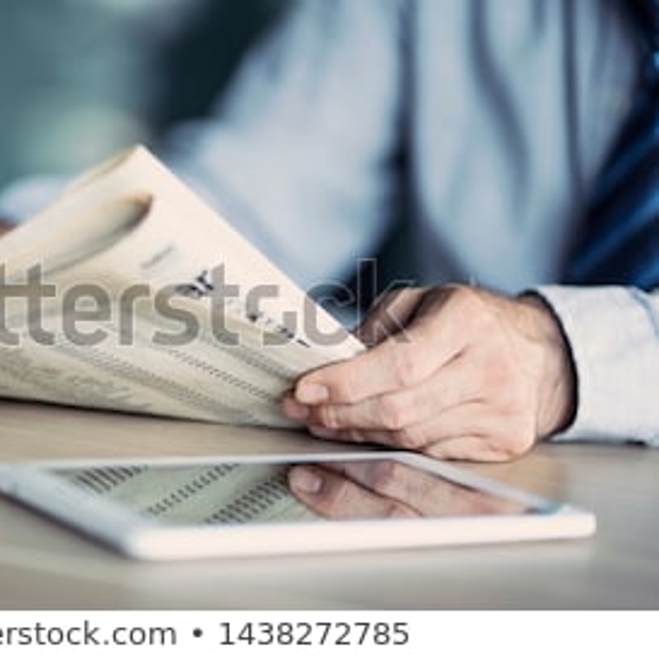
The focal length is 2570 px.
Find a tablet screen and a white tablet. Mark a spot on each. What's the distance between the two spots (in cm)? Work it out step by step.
Tablet screen: at (283, 493), depth ≈ 104.8 cm
White tablet: at (283, 505), depth ≈ 102.8 cm
Offset in the image plane ≈ 0.4 cm
Depth offset = 104.8 − 102.8 = 2.0 cm
Total distance = √(offset in the image plane² + depth offset²) = √(0.4² + 2.0²) = 2.0 cm
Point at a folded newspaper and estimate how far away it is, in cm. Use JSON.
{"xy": [90, 312], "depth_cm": 114.8}
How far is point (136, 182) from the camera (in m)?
1.075
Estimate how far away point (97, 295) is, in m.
1.138
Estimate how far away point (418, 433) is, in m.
1.209
